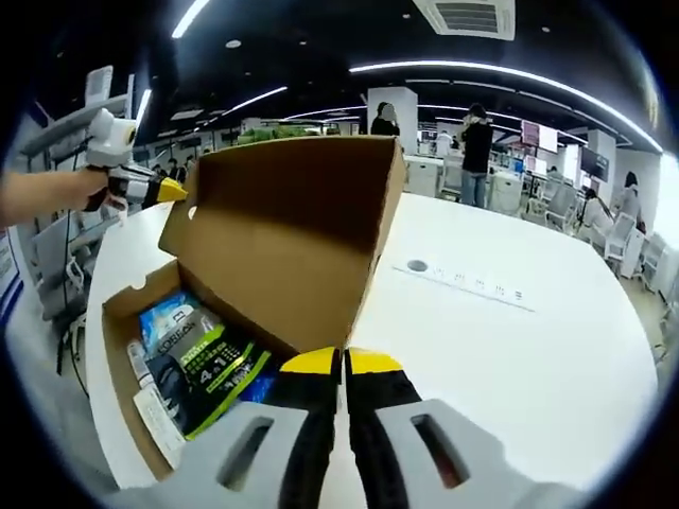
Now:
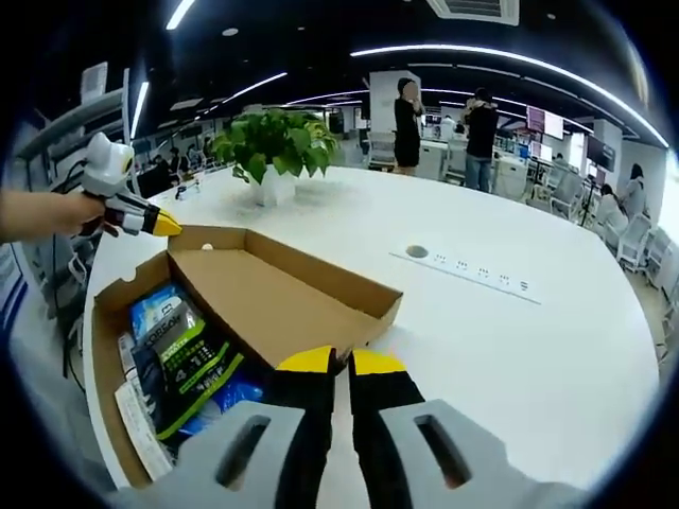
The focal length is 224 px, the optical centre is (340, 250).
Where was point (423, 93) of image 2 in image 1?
[420, 109]
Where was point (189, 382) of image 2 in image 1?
[216, 381]
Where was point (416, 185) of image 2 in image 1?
[413, 201]
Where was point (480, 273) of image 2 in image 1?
[476, 284]
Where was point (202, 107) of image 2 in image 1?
[201, 119]
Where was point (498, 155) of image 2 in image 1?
[493, 170]
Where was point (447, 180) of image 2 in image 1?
[443, 197]
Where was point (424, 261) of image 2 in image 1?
[424, 274]
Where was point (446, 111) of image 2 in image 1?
[442, 127]
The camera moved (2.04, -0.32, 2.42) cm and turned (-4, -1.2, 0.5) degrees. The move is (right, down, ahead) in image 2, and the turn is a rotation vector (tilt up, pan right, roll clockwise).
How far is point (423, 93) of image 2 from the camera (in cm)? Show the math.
Match in image 1: (420, 109)
Lens distortion: too large to triangulate
Depth: about 461.9 cm
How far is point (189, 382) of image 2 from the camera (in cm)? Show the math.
Match in image 1: (216, 381)
Lens distortion: too large to triangulate
Depth: about 13.1 cm
